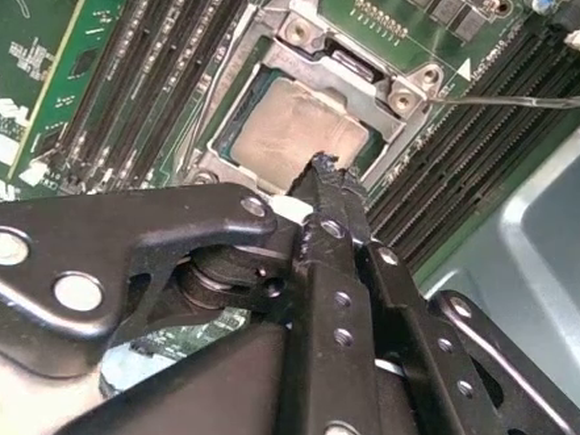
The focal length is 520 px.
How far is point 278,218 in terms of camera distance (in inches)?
4.93

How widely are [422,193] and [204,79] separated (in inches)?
3.95

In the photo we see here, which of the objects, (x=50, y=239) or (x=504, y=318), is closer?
(x=50, y=239)

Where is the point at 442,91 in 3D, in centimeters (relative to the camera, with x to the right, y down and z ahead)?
(5.8, -4.8, 19.7)

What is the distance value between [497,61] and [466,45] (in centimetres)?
1.4

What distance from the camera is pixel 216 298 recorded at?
0.355 feet

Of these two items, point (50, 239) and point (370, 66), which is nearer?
point (50, 239)

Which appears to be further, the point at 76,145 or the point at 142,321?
the point at 76,145

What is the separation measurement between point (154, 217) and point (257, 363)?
3.2 centimetres

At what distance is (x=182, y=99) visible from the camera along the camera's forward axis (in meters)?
0.20

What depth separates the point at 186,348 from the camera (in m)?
0.27

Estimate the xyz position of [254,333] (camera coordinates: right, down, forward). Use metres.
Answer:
(-0.006, 0.018, 0.082)

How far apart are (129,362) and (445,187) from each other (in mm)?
193

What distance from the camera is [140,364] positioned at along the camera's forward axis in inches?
11.44

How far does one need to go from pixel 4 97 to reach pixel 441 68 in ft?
0.54

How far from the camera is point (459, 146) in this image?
0.684 ft

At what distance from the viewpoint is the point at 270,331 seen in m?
0.08

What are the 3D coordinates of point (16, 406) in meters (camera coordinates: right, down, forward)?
(-0.032, 0.022, 0.060)

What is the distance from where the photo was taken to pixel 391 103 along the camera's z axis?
0.19 meters

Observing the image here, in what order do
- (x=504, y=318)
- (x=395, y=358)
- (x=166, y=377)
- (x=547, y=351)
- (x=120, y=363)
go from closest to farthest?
(x=166, y=377) → (x=395, y=358) → (x=547, y=351) → (x=504, y=318) → (x=120, y=363)

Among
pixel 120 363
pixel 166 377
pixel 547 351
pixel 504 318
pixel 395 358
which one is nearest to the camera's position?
pixel 166 377

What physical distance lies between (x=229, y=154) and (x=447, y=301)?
0.11m

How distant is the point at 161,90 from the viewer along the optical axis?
0.638ft
